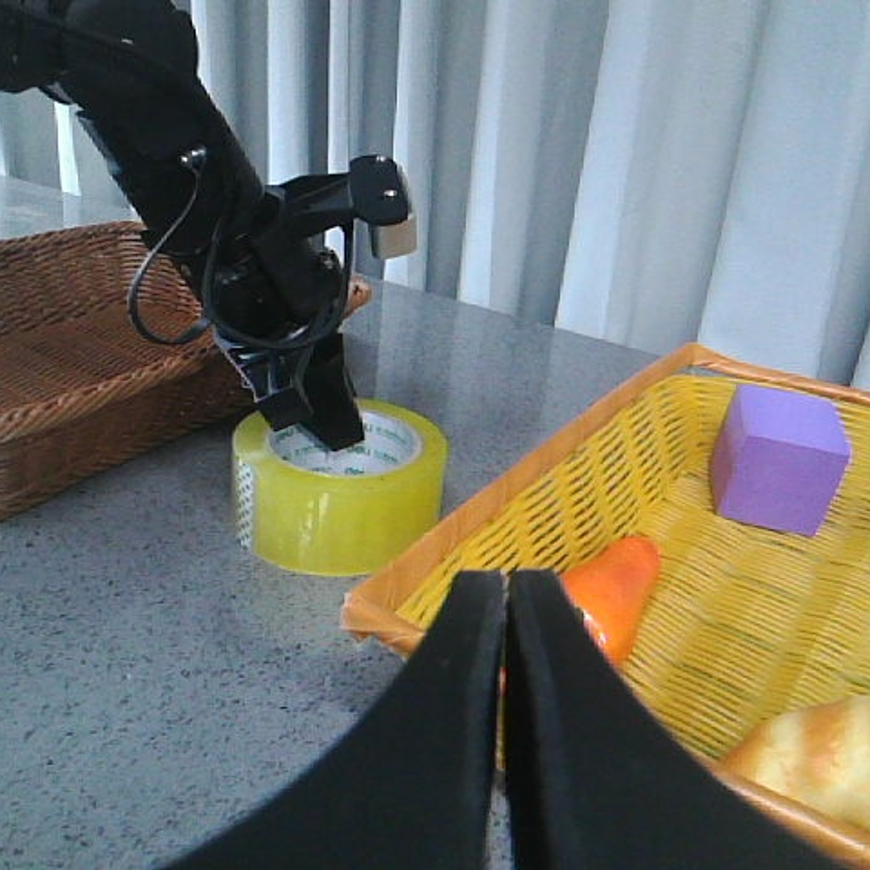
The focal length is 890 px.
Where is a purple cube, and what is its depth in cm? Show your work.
Location: (776, 457)
Edge pixels: (765, 529), (795, 394)
Span in the image = √((795 - 765)² + (529 - 394)²) = 138 px
Real span ≈ 8.2 cm
Distance = focal length · real span / span in the image = 890 · 8.2 / 138 = 52.9 cm
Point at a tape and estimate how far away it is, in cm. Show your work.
Location: (339, 488)
Edge pixels: (232, 494), (442, 484)
Span in the image = √((442 - 232)² + (494 - 484)²) = 210 px
Real span ≈ 10.6 cm
Distance = focal length · real span / span in the image = 890 · 10.6 / 210 = 44.9 cm
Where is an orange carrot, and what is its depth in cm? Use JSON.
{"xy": [606, 589], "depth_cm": 38.0}
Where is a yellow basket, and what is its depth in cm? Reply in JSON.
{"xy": [475, 544], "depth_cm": 36.1}
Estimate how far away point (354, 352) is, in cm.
69.8
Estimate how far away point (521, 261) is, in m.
0.847
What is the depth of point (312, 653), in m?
0.388
